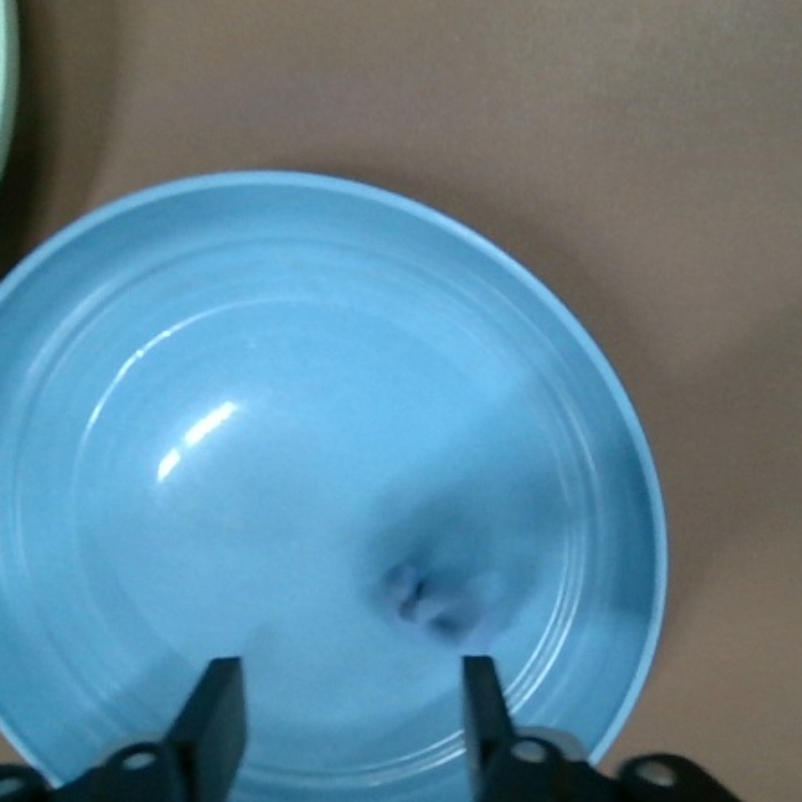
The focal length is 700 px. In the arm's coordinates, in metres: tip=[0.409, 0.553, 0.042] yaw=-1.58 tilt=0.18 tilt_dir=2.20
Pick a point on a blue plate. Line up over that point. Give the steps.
Blue plate: pixel (268, 418)
Going straight down, the gripper lands at: (376, 617)
Gap right in the picture ≈ -0.030 m
Gap up in the picture ≈ 0.056 m
Picture right, in the arm's axes = (cos(yaw), sin(yaw)) = (cos(-1.58), sin(-1.58)) = (-0.009, -1.000)
Picture up, in the arm's axes = (-sin(yaw), cos(yaw)) = (1.000, -0.009)
Move = gap right · picture right + gap up · picture up = -0.030 · (-0.009, -1.000) + 0.056 · (1.000, -0.009) = (0.056, 0.029) m
Target = tip + move = (0.409, 0.553) + (0.056, 0.029) = (0.465, 0.582) m
Length of the move = √(0.056² + 0.029²) = 0.063 m
Lined up before the move (within 0.02 m)? 0.063 ≥ 0.02, so no
